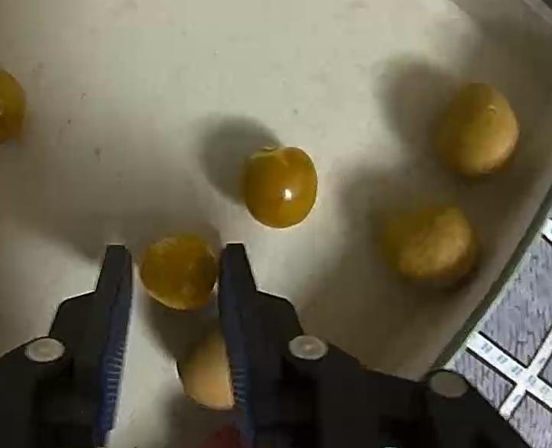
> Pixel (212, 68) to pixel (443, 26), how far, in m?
Estimated: 0.078m.
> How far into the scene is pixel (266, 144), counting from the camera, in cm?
I'd say 13.8cm.
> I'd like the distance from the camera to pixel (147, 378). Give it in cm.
Somewhere near 13.7cm.
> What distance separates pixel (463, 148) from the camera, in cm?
The depth is 12.0cm.
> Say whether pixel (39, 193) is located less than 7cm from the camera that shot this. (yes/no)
no
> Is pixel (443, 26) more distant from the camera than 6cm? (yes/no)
yes
